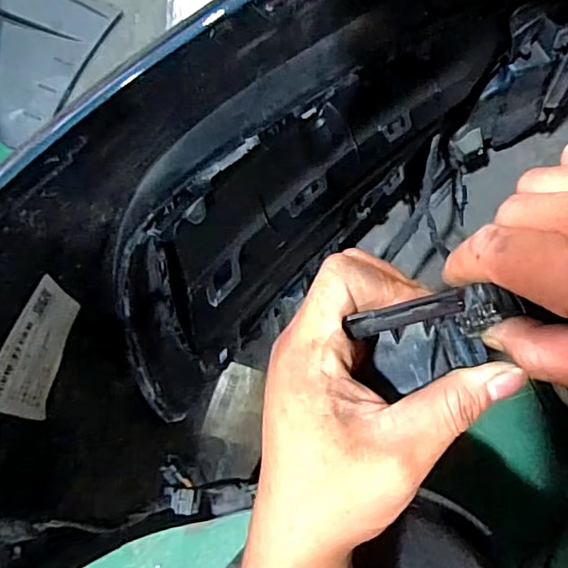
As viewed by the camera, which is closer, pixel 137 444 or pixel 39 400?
pixel 39 400

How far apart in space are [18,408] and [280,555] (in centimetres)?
20.4

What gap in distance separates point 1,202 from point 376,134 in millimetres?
289

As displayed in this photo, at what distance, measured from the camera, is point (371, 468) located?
0.727 feet

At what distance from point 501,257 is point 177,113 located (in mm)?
241

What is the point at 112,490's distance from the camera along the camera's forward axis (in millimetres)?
480

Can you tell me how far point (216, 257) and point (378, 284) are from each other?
8.73 inches

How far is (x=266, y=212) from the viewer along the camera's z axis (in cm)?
43.6

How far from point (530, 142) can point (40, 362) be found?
0.562 meters

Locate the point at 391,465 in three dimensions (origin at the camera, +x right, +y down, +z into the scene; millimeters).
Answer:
(45, 73, 220)

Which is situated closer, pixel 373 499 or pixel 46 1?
pixel 373 499

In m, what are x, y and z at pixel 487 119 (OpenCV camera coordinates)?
(0.217, -0.176, 0.537)

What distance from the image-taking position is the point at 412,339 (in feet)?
0.858

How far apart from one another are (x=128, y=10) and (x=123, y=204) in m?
0.438

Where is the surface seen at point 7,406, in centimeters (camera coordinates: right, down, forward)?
(-15.9, 7.1, 35.7)

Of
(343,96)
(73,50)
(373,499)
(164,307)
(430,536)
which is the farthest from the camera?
(73,50)

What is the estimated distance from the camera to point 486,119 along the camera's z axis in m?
0.535

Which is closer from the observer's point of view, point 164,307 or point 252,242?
point 252,242

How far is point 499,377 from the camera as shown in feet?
0.755

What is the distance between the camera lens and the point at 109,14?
715mm

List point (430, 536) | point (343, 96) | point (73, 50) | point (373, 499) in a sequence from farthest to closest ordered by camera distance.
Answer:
point (73, 50) → point (343, 96) → point (430, 536) → point (373, 499)

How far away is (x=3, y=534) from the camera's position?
0.317m

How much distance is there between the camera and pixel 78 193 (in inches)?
13.07
